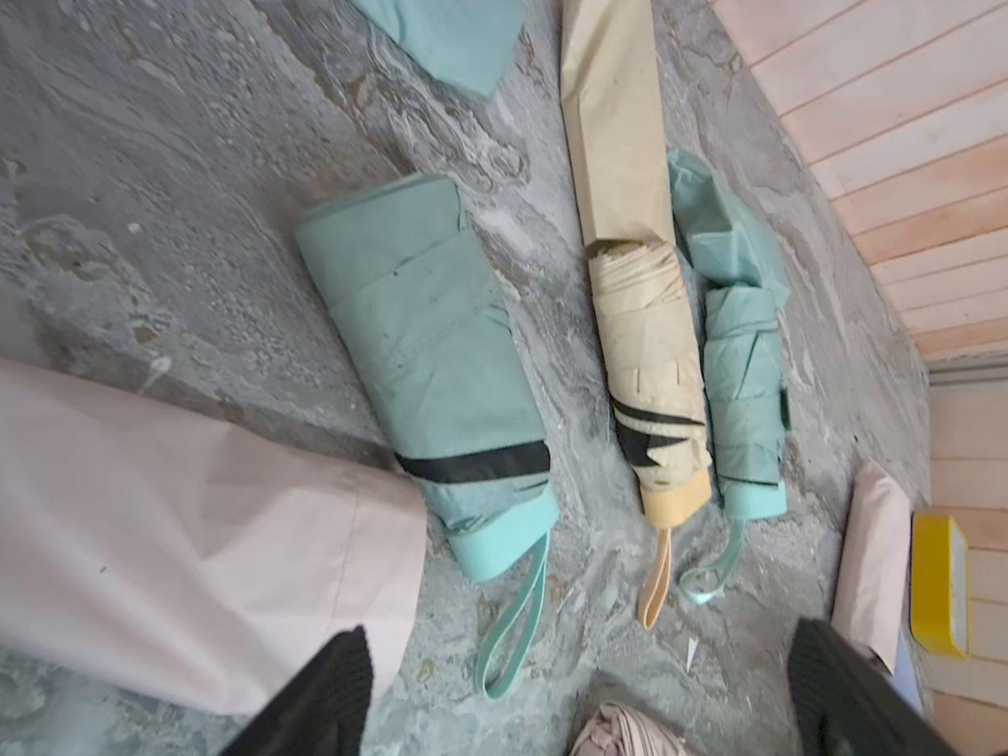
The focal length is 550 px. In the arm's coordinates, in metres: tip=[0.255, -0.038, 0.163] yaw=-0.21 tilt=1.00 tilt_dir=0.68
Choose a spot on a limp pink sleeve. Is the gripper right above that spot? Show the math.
Limp pink sleeve: pixel (68, 514)
Spot straight below the gripper: (332, 576)
Gap right in the image ≈ -0.066 m
Gap up in the image ≈ 0.020 m
Image right, in the arm's axes = (cos(yaw), sin(yaw)) = (cos(-0.21), sin(-0.21)) = (0.978, -0.208)
Image up, in the arm's axes = (-sin(yaw), cos(yaw)) = (0.208, 0.978)
Move = gap right × image right + gap up × image up = -0.066 × (0.978, -0.208) + 0.020 × (0.208, 0.978) = (-0.060, 0.033) m
Goal = tip + move = (0.255, -0.038) + (-0.060, 0.033) = (0.195, -0.005) m
Length of the move = √((-0.060)² + 0.033²) = 0.068 m
Lined up (within 0.02 m)? 0.068 ≥ 0.02, so no
